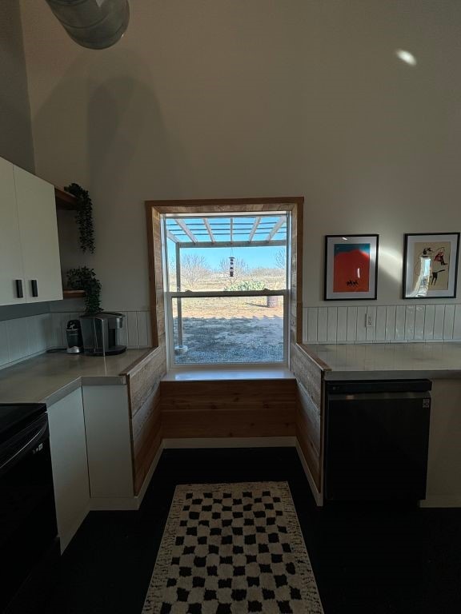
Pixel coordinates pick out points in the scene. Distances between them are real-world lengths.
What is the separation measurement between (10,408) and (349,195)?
2686 millimetres

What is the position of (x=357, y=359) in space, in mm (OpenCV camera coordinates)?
(906, 375, 1898)

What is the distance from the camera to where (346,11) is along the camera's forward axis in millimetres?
2098

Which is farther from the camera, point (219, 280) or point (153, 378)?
point (219, 280)

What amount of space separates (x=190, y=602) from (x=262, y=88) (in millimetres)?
3331

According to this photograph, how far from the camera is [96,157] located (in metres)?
2.22

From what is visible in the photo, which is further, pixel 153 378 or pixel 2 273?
pixel 153 378

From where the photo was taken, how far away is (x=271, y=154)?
223 centimetres

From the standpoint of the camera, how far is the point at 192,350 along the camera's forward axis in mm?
2678

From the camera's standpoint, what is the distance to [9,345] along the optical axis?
1.92 metres

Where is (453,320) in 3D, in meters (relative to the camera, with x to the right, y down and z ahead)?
(1.96, 0.12, 2.34)

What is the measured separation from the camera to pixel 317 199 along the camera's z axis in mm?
2266

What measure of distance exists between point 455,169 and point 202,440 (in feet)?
10.4

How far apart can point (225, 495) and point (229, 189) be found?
236 centimetres

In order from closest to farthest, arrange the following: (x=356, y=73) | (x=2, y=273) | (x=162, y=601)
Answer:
1. (x=162, y=601)
2. (x=2, y=273)
3. (x=356, y=73)

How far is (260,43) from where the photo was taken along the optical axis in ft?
6.97

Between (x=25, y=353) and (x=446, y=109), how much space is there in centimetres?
390

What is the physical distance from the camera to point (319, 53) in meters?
2.13

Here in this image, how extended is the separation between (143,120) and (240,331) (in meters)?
2.02

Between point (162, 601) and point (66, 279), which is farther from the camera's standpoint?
point (66, 279)

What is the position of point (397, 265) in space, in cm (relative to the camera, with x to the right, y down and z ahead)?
(145, -36, 231)

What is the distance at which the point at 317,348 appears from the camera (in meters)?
2.24

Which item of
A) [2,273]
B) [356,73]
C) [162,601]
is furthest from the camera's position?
[356,73]
